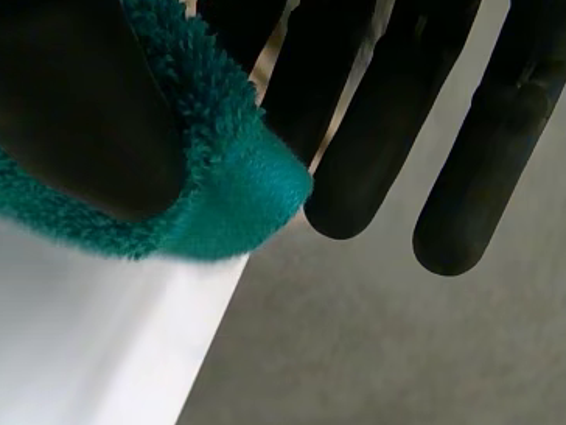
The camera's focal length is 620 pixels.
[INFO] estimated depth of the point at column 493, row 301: 828 mm
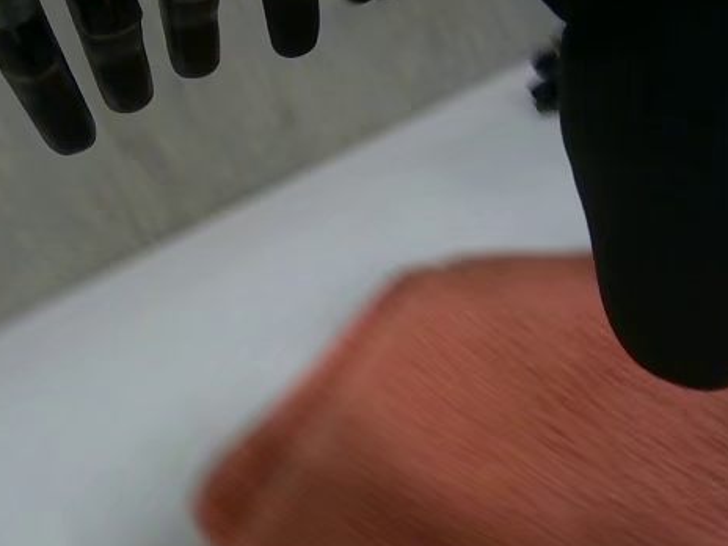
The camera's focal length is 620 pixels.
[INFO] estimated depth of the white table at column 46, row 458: 331 mm
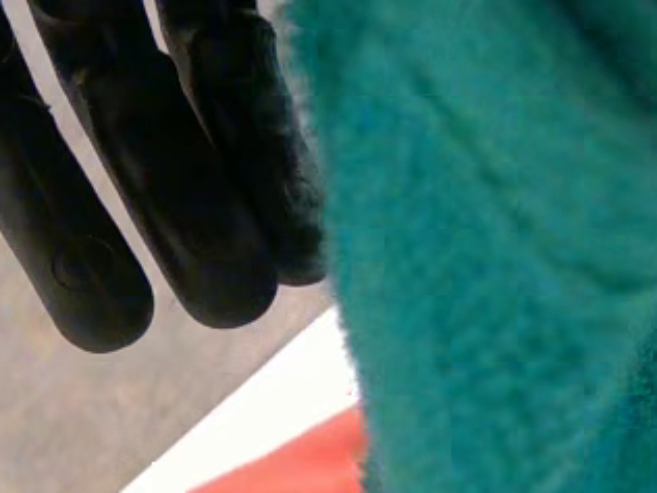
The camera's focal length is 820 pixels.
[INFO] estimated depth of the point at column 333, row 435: 473 mm
